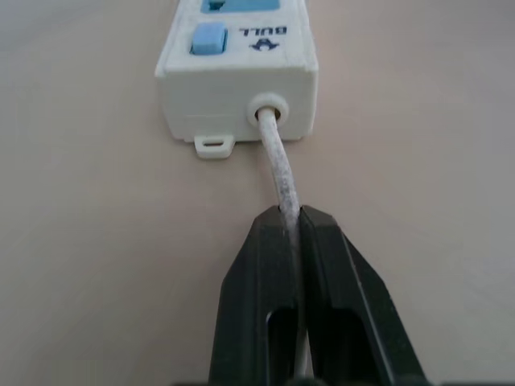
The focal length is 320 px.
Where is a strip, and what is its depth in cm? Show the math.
Location: (237, 71)
Opposite edges: (157, 78), (317, 78)
Size in pixels = 317 - 157 = 160 px
Real size ≈ 5.8 cm
Depth = focal length · real size / size in pixels = 320 · 5.8 / 160 = 11.6 cm
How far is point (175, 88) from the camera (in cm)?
11.7
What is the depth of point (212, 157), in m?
0.13
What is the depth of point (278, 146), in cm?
10.2
